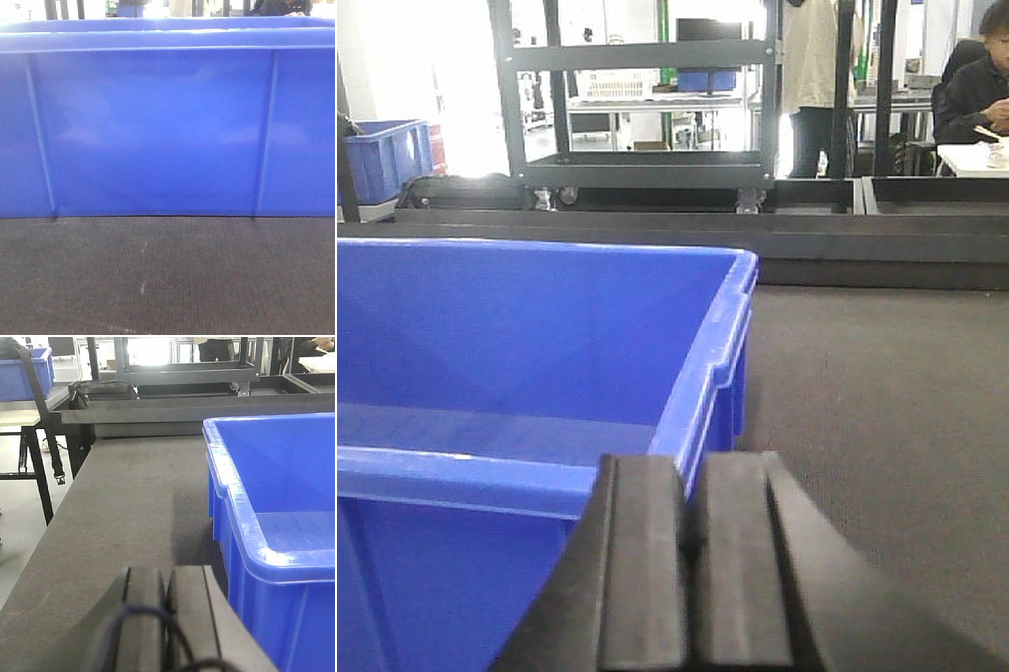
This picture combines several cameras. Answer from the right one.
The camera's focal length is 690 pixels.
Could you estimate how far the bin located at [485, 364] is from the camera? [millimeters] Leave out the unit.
653

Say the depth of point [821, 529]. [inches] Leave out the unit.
3.7

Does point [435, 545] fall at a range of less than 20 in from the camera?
Yep.

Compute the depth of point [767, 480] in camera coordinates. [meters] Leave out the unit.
0.105

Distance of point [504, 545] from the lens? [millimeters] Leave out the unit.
298

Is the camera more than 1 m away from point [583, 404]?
Nope.

